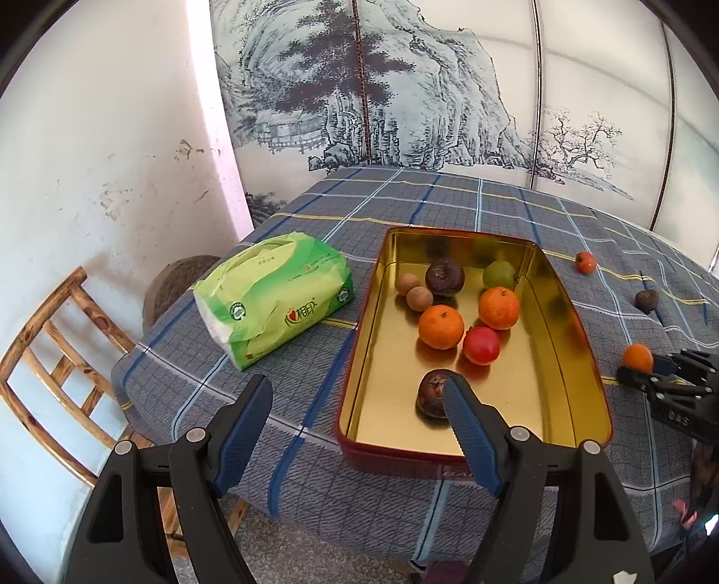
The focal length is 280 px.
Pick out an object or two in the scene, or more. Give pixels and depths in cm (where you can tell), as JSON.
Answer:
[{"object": "wooden chair", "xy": [77, 360]}, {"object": "painted screen", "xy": [405, 90], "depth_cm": 57.4}, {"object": "green tissue pack", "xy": [274, 297], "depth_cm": 21.9}]

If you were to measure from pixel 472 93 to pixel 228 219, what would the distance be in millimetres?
964

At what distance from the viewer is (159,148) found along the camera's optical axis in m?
0.60

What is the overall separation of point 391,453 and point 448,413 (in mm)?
42

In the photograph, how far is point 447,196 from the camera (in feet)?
1.62

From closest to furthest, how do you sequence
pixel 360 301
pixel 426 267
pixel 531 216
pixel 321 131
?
pixel 360 301, pixel 426 267, pixel 531 216, pixel 321 131

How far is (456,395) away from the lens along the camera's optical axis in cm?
9.6

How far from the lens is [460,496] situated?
0.14 m

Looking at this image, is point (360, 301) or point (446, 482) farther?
point (360, 301)

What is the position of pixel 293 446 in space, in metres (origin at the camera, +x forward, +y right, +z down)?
(0.172, -0.045, 0.098)

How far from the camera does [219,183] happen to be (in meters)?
0.89

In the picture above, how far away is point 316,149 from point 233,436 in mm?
869

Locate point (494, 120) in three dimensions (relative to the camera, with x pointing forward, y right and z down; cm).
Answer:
(56.2, 37.4, -50.4)

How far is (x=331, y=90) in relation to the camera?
0.61 metres

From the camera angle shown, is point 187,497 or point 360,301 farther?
point 360,301

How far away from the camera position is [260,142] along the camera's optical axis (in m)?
0.77

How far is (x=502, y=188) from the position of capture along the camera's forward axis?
1.785 ft

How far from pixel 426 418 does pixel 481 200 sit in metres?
0.46
